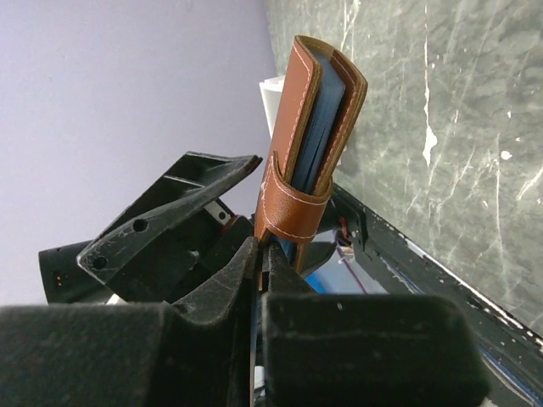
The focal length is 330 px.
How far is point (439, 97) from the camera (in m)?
0.28
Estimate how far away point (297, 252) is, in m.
0.14
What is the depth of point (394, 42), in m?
0.32
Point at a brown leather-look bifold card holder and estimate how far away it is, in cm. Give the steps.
Pixel: (289, 214)
Opposite edges: (286, 239), (334, 48)
Size in pixels = sqrt((334 - 286)^2 + (239 - 48)^2) = 197 px
True size: about 7.4 cm
Distance = focal length * true size / size in pixels = 330 * 7.4 / 197 = 12.4 cm
